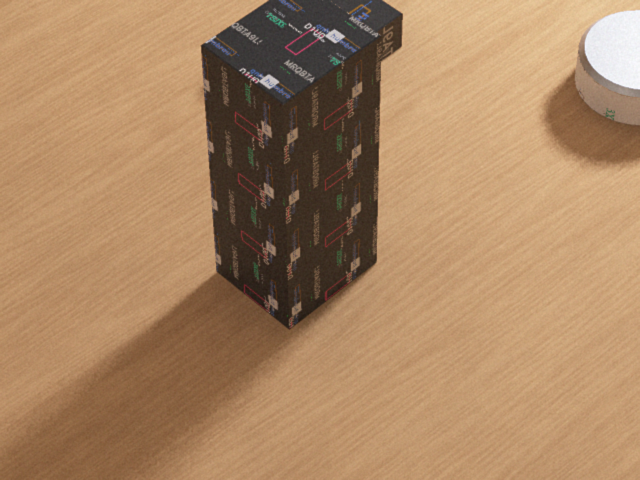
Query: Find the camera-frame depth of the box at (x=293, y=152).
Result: 1.17 meters
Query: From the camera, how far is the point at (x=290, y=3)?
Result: 1.19 meters
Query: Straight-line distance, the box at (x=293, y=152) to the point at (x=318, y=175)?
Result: 0.04 meters
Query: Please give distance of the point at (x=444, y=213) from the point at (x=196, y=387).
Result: 0.21 meters
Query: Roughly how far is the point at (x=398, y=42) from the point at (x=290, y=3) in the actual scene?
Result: 0.27 meters
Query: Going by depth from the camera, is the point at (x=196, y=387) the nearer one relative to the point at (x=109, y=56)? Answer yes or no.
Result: yes
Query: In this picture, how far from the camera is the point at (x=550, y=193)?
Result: 1.36 meters
